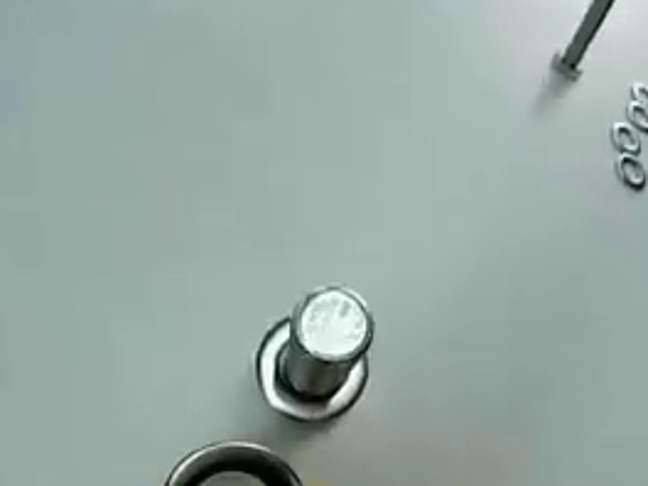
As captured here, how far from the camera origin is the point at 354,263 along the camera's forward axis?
0.638 ft

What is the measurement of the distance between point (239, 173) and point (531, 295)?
127 mm

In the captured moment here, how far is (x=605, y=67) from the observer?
25.9 centimetres

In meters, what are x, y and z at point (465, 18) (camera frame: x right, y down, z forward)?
(0.081, -0.121, 0.259)

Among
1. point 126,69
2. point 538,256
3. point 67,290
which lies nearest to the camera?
point 67,290

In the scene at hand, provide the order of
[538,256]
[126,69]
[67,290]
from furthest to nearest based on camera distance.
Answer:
[126,69] > [538,256] > [67,290]

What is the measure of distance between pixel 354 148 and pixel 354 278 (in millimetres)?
57

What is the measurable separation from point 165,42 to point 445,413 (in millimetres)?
206

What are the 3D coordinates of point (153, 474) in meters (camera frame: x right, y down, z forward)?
(-0.056, 0.079, 0.156)

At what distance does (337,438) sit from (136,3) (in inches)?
9.19

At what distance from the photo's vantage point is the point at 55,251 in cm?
18.5

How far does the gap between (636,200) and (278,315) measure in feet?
0.601

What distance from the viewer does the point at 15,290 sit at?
17.6 centimetres

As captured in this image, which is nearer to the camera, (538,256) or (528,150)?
(538,256)

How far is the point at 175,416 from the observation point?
6.51 inches

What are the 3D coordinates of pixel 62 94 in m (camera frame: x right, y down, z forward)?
(-0.120, -0.073, 0.216)

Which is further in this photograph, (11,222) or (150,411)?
(11,222)

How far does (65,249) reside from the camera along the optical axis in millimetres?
186

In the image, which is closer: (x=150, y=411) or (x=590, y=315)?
(x=150, y=411)

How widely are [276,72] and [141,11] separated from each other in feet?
0.281

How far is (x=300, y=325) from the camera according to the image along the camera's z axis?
11.5 cm

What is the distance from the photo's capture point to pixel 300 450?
0.165 meters

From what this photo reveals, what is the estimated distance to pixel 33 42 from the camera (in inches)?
9.06
